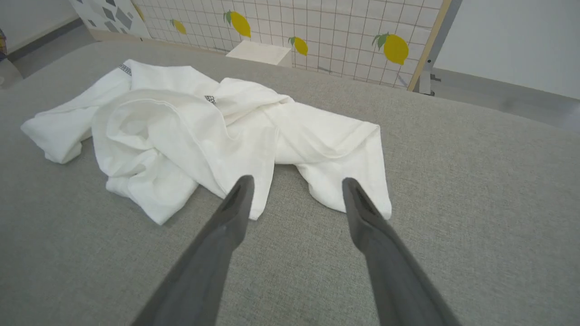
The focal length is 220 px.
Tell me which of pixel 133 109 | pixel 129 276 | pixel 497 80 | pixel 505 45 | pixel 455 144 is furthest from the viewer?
pixel 497 80

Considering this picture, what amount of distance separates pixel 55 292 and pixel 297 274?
0.210 metres

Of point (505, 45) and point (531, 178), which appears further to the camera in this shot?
point (505, 45)

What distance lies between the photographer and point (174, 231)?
0.670 feet

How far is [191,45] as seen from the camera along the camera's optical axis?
106.7 centimetres

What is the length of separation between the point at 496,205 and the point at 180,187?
303mm

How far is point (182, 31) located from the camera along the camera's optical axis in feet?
3.375

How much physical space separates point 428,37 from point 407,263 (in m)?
0.811

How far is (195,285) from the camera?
59 millimetres

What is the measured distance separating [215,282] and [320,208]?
5.96 inches

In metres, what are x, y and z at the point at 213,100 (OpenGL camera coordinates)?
(-0.080, 0.067, -0.239)

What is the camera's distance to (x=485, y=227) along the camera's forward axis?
0.192m

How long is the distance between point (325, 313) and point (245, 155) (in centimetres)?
15.1

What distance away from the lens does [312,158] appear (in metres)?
0.219

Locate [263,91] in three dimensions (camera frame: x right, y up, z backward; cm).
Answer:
(-2.8, 8.2, -25.5)

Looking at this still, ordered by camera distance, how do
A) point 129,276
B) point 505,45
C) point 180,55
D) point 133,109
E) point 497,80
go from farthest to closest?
1. point 497,80
2. point 505,45
3. point 180,55
4. point 133,109
5. point 129,276

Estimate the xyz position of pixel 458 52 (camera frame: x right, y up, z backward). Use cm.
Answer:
(62.1, 40.1, -78.3)

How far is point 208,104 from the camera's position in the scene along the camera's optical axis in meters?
0.222

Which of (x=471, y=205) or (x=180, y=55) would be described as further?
(x=180, y=55)

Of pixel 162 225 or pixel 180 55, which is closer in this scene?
pixel 162 225

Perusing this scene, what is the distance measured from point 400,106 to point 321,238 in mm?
218

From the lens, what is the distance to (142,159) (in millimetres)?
215

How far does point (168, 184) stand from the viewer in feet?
0.698
